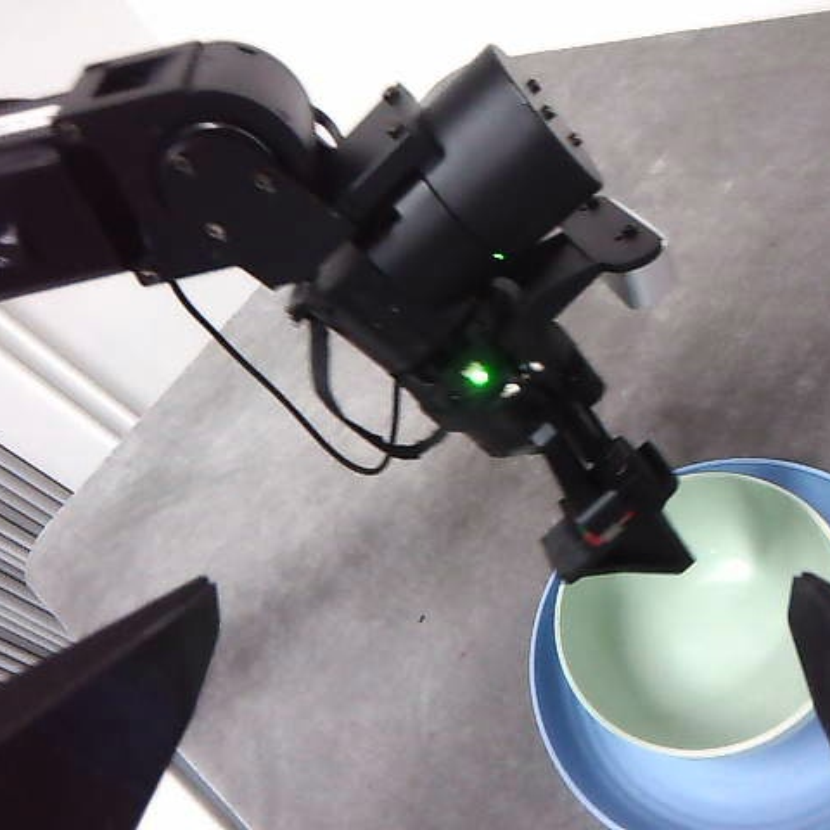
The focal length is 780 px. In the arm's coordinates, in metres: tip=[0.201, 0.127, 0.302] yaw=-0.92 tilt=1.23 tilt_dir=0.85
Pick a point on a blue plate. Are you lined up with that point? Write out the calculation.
Blue plate: at (784, 785)
Going straight down, the gripper lands: below the picture
Error right in the picture ≈ -0.011 m
Error up in the picture ≈ 0.066 m
Picture right, in the arm's axes = (cos(yaw), sin(yaw)) = (cos(-0.92), sin(-0.92)) = (0.606, -0.796)
Picture up, in the arm's axes = (-sin(yaw), cos(yaw)) = (0.796, 0.606)
Move = error right * picture right + error up * picture up = -0.011 * (0.606, -0.796) + 0.066 * (0.796, 0.606) = (0.046, 0.049) m
New position = tip + move = (0.201, 0.127) + (0.046, 0.049) = (0.247, 0.176) m
Distance to move = sqrt(0.046^2 + 0.049^2) = 0.067 m
Lined up (within 0.02 m)? 0.067 >= 0.02, so no
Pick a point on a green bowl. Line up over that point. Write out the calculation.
Green bowl: at (683, 661)
Going straight down, the gripper lands: below the picture
Error right in the picture ≈ -0.042 m
Error up in the picture ≈ 0.129 m
Picture right, in the arm's axes = (cos(yaw), sin(yaw)) = (cos(-0.92), sin(-0.92)) = (0.606, -0.796)
Picture up, in the arm's axes = (-sin(yaw), cos(yaw)) = (0.796, 0.606)
Move = error right * picture right + error up * picture up = -0.042 * (0.606, -0.796) + 0.129 * (0.796, 0.606) = (0.077, 0.112) m
New position = tip + move = (0.201, 0.127) + (0.077, 0.112) = (0.278, 0.239) m
Distance to move = sqrt(0.077^2 + 0.112^2) = 0.136 m
Lined up already (within 0.02 m)? 0.136 >= 0.02, so no
